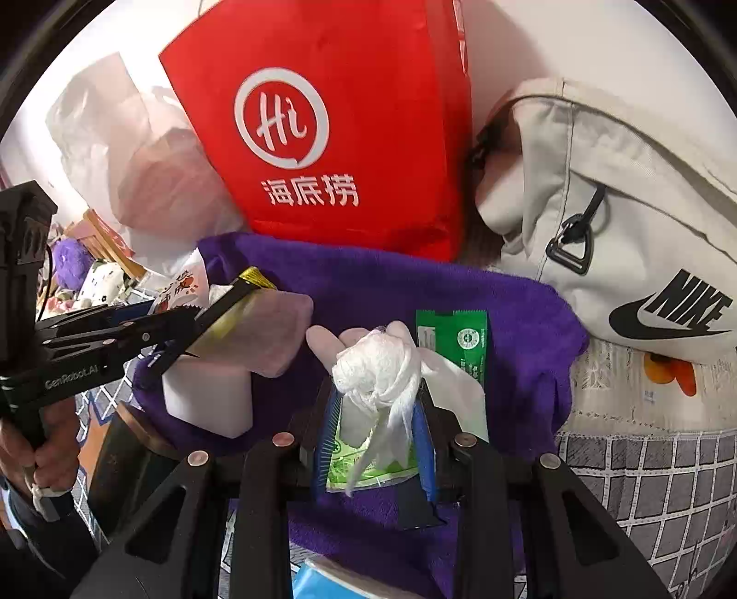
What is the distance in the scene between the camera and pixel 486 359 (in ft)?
0.616

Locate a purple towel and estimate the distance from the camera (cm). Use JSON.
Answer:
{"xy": [506, 322], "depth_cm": 19.0}

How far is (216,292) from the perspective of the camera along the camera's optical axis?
0.236 meters

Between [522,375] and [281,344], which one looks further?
[281,344]

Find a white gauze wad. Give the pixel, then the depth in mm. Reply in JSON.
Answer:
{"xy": [378, 368], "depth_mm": 101}

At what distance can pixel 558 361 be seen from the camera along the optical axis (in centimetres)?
14.4

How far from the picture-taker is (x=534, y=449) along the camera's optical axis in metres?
0.129

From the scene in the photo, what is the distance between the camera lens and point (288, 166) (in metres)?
0.193

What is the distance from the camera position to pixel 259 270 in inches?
11.14

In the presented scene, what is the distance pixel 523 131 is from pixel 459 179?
0.064 metres

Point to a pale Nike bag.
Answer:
(621, 208)

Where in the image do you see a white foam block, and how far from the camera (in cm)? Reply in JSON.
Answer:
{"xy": [207, 401], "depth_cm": 17.1}

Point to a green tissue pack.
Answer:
(359, 465)

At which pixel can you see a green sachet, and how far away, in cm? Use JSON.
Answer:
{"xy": [456, 345], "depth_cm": 19.8}

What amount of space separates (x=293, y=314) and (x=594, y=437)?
0.255m

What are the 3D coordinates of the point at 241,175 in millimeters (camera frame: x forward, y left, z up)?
(221, 124, 129)

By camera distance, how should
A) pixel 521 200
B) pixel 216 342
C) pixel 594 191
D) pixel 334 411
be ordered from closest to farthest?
pixel 334 411 < pixel 594 191 < pixel 521 200 < pixel 216 342

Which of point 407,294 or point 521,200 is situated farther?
point 407,294

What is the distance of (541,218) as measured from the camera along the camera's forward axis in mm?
166

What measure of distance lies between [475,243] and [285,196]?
182 millimetres

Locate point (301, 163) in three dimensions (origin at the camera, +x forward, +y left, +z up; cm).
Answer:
(18.8, 5.5, 11.3)

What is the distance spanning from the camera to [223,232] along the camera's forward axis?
293 mm

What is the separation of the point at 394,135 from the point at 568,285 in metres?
0.153
